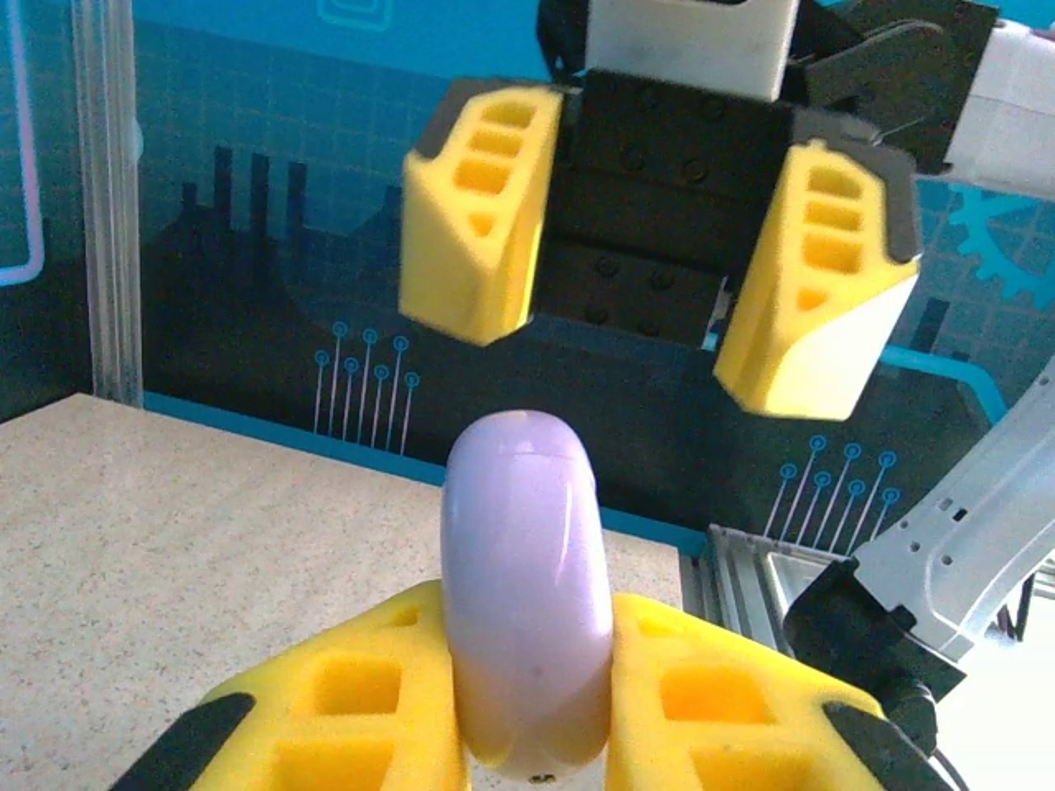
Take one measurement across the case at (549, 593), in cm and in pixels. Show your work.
Real size ≈ 1.9 cm
Opposite edges: (444, 603), (610, 588)
Size in the image = √((610 - 444)² + (603 - 588)²) = 167 px
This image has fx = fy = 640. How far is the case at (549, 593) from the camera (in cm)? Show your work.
Depth = focal length · real size / size in the image = 640 · 1.9 / 167 = 7.3 cm
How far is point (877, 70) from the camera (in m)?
0.211
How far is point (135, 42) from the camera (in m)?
0.660
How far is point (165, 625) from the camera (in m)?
0.450
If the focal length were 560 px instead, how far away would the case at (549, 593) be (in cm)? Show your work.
Depth = focal length · real size / size in the image = 560 · 1.9 / 167 = 6.4 cm
